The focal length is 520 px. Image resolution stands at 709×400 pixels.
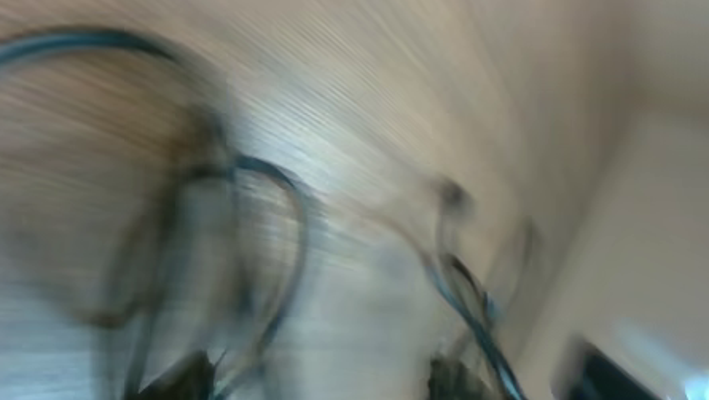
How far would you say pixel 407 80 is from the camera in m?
0.309

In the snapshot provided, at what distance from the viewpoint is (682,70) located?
29.37 inches

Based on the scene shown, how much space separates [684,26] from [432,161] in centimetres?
48.7

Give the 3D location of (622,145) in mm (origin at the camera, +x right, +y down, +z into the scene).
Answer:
(463, -94, 914)

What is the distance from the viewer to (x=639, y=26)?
691mm

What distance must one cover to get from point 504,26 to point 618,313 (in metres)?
0.643

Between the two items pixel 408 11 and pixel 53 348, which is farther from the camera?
pixel 408 11

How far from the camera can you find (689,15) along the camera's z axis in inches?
24.63

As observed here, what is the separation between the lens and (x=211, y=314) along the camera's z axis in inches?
9.60

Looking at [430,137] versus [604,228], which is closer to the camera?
[430,137]

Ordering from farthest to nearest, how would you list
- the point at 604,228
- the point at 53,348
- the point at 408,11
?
1. the point at 604,228
2. the point at 408,11
3. the point at 53,348

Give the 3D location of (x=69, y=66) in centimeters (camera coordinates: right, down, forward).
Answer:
(-8.8, -4.1, 15.4)

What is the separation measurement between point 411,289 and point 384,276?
5.7 cm

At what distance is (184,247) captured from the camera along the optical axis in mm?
216

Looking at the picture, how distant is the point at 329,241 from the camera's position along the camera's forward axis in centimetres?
30.2

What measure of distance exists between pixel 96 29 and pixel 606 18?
57.9 centimetres

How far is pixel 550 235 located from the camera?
753 millimetres

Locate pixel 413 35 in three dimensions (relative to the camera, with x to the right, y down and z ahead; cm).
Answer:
(3.3, -9.4, 29.7)

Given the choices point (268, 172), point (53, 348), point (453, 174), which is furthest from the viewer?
point (453, 174)

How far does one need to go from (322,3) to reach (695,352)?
2.720 feet

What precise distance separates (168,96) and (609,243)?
2.840ft

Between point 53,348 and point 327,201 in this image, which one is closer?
point 53,348

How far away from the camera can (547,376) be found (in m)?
0.884
